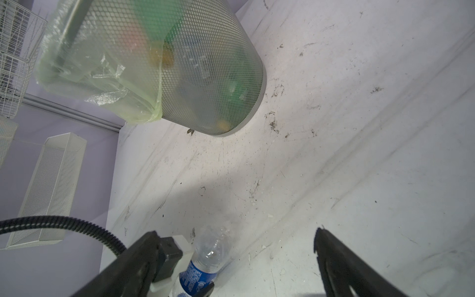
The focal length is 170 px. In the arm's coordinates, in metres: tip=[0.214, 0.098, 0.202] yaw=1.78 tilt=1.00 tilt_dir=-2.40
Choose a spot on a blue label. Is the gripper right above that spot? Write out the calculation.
Blue label: pixel (195, 280)
Spot straight below the gripper: (318, 222)
Error right in the picture: about -0.166 m
Error up in the picture: about -0.078 m
Picture right, in the arm's axes = (cos(yaw), sin(yaw)) = (cos(1.78), sin(1.78)) = (-0.208, 0.978)
Picture up, in the arm's axes = (-sin(yaw), cos(yaw)) = (-0.978, -0.208)
Move = error right * picture right + error up * picture up = -0.166 * (-0.208, 0.978) + (-0.078) * (-0.978, -0.208) = (0.111, -0.146) m
Goal = tip + move = (0.214, 0.098) + (0.111, -0.146) = (0.325, -0.048) m
Length of the move = sqrt(0.111^2 + (-0.146)^2) = 0.183 m
Lined up (within 0.02 m)? 0.183 >= 0.02, so no
